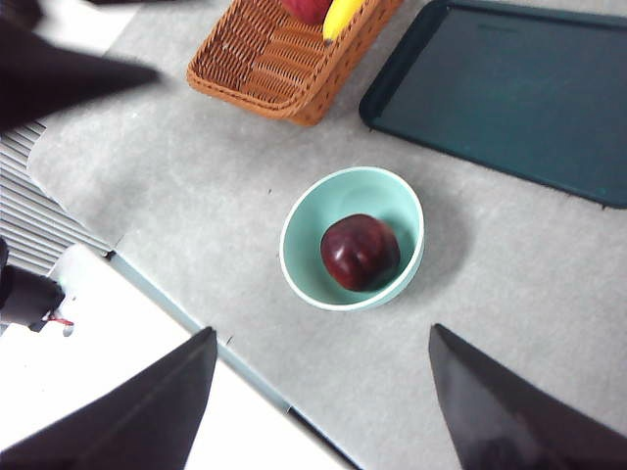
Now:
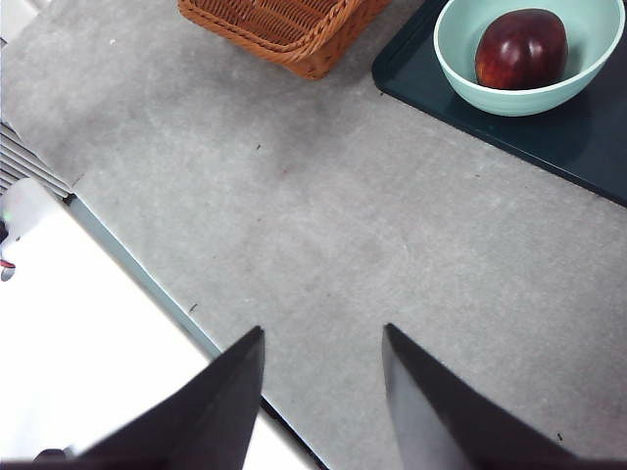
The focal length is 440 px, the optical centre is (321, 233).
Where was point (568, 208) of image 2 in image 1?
[544, 209]
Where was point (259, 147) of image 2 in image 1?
[270, 191]
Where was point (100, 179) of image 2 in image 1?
[138, 238]
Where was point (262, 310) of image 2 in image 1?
[288, 335]
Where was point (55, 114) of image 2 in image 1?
[93, 185]
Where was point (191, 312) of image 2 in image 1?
[228, 344]
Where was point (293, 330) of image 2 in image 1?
[317, 349]
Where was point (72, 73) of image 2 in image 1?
[103, 148]
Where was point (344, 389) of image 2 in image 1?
[367, 395]
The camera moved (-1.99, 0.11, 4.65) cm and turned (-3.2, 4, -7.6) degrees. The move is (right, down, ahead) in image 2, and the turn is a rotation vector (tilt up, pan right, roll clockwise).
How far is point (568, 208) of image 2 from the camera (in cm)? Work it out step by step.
Match in image 1: (544, 209)
Lens distortion: small
Corrected for the turn = (544, 209) rotated by (3.2, -4, 7.6) degrees = (510, 212)
Disparity in x = 510 - 568 = -58 px
Pixels from centre = 510 - 321 = 189 px
Depth = (focal length * move right - pixels from centre * move ahead) / disparity = (440 * (-1.99) - 189 * 4.65) / (-58) = (-875.6 - 878.85) / (-58) = -1754.45 / (-58) = 30.2 cm
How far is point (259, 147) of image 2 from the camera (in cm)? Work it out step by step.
Match in image 1: (270, 191)
Lens distortion: small
Corrected for the turn = (270, 191) rotated by (3.2, -4, 7.6) degrees = (246, 157)
Disparity in x = 246 - 259 = -13 px
Pixels from centre = 246 - 321 = -75 px
Depth = (focal length * move right - pixels from centre * move ahead) / disparity = (440 * (-1.99) - (-75) * 4.65) / (-13) = (-875.6 - (-348.75)) / (-13) = -526.85 / (-13) = 40.5 cm
